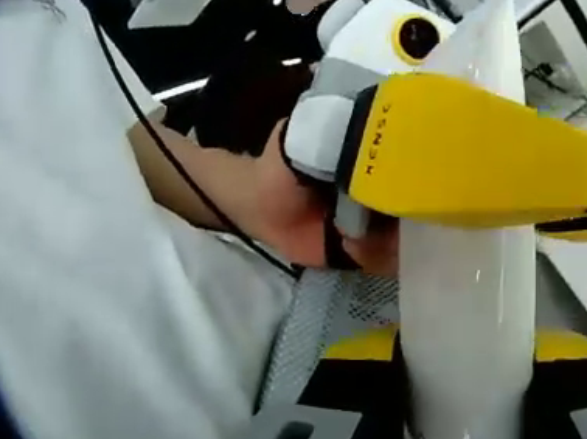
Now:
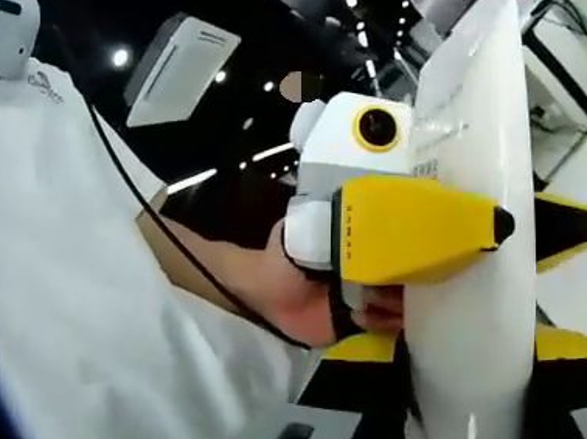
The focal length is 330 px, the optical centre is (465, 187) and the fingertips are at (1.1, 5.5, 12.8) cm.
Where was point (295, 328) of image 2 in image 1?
[282, 247]
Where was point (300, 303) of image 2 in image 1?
[290, 220]
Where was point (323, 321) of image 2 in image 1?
[315, 246]
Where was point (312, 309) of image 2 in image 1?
[304, 230]
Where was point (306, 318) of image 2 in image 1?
[295, 239]
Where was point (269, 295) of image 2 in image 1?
[256, 208]
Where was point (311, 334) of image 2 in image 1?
[299, 257]
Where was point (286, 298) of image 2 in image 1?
[275, 213]
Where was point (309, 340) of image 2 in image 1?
[297, 264]
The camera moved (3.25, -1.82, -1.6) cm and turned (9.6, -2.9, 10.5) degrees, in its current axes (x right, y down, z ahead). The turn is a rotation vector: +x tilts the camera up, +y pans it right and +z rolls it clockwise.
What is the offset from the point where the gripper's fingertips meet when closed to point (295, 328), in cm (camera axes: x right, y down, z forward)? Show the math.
In image 1: (282, 247)
Lens distortion: too large to triangulate
Depth by eye ≈ 19.2 cm
Right of the camera ≈ -11.8 cm
Down from the camera ≈ 9.8 cm
Offset = (right, down, depth) − fingertips = (-11.8, 9.8, 19.2) − (1.1, 5.5, 12.8) = (-12.9, 4.3, 6.4) cm
If I closed now, would that point be between the fingertips? no
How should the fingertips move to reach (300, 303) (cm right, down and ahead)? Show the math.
In image 1: (290, 220)
Lens distortion: too large to triangulate
Depth by eye ≈ 18.9 cm
Right of the camera ≈ -10.9 cm
Down from the camera ≈ 7.7 cm
Offset = (right, down, depth) − fingertips = (-10.9, 7.7, 18.9) − (1.1, 5.5, 12.8) = (-12.0, 2.2, 6.1) cm
If I closed now, would that point be between the fingertips? no
